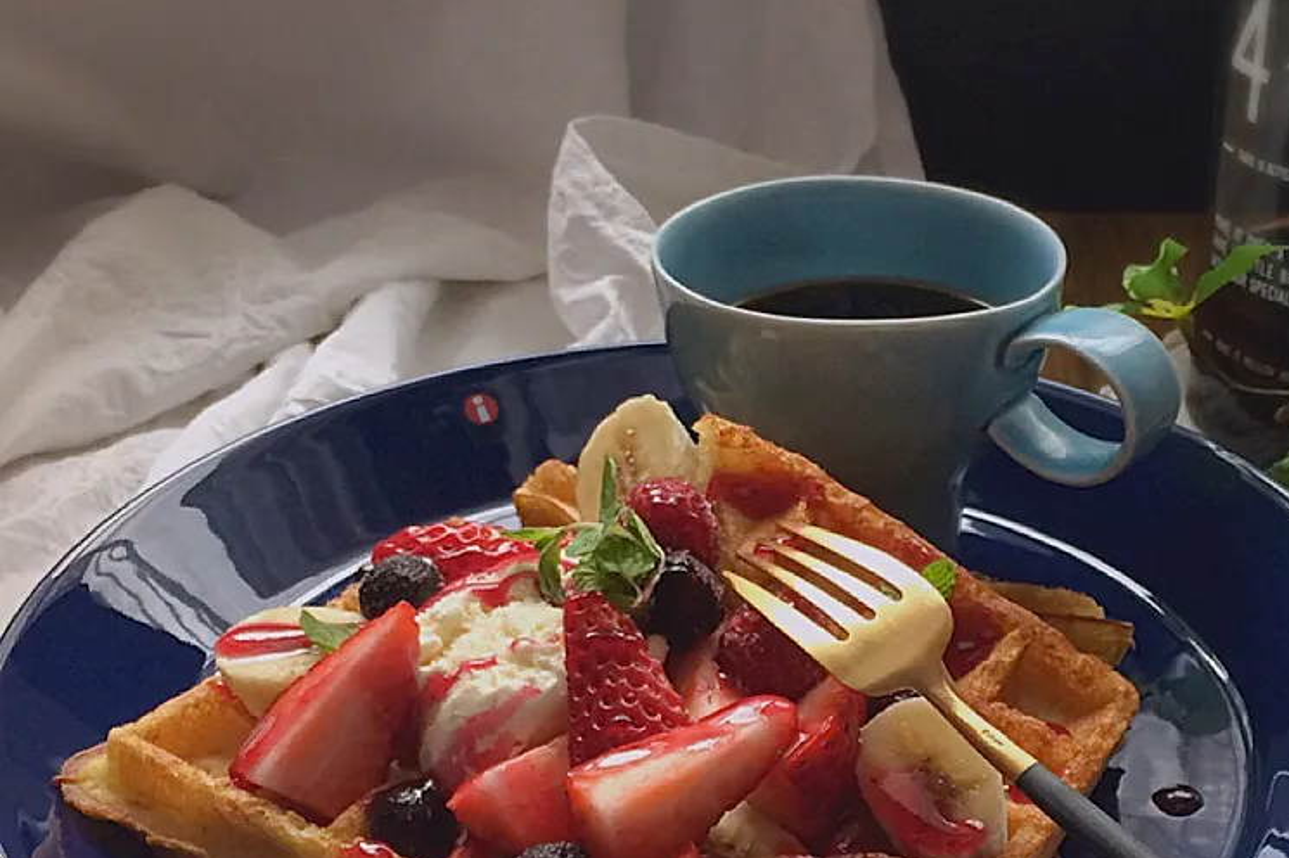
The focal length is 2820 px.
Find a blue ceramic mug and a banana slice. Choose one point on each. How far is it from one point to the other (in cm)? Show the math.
Blue ceramic mug: at (897, 338), depth: about 54.0 cm
Banana slice: at (931, 789), depth: about 48.9 cm
Difference in the image plane: about 8.4 cm
Depth difference = 54.0 - 48.9 = 5.1 cm
Straight-line distance = sqrt(difference in the image plane^2 + depth difference^2) = sqrt(8.4^2 + 5.1^2) = 9.8 cm
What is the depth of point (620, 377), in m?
0.630
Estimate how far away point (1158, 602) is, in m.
0.577
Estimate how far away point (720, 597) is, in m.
0.519
